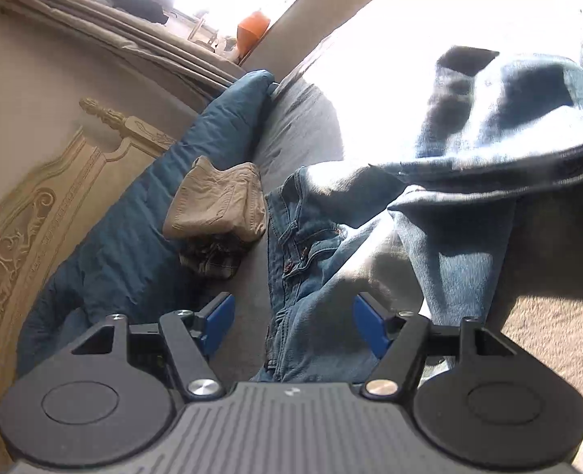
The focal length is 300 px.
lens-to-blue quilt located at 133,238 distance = 66.7 cm
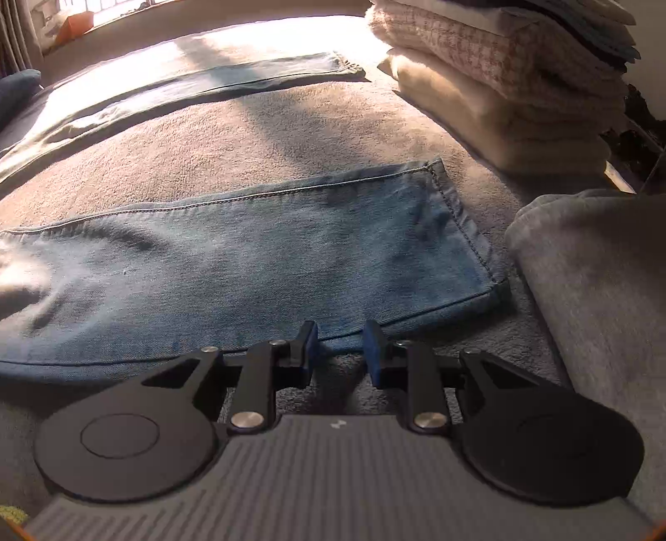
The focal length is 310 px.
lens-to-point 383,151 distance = 25.8 cm
